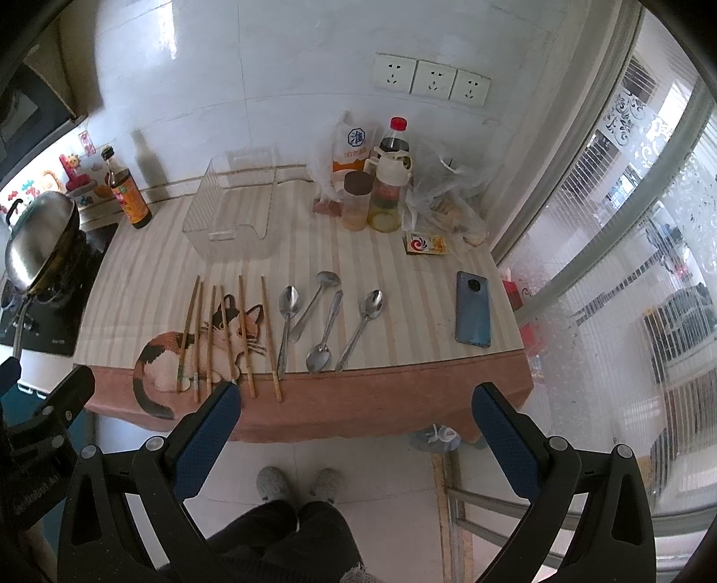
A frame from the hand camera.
the spot at <494, 419> observed depth (centimeters)	8.9
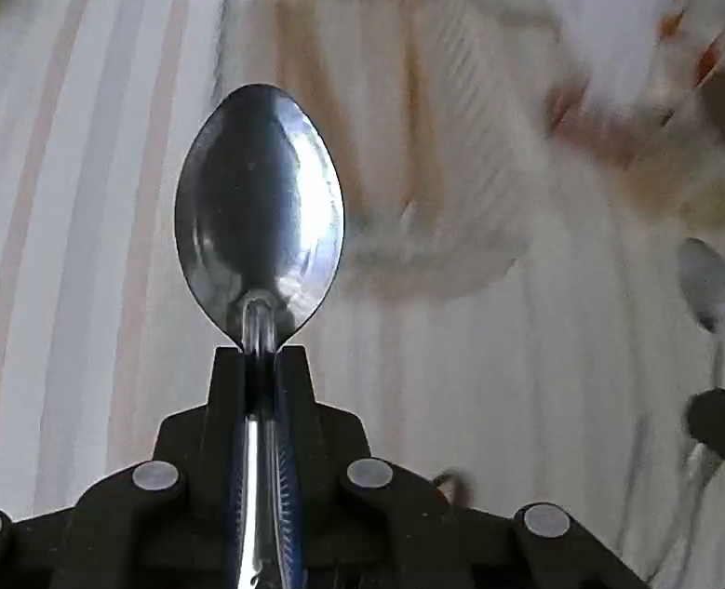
the spot at <642, 427> observed depth (centimeters)	36.8
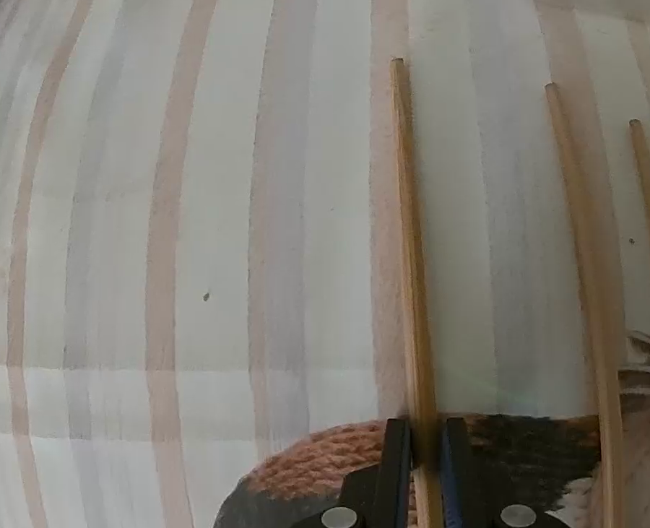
the spot at <474, 297> observed depth (centimeters)	12.8
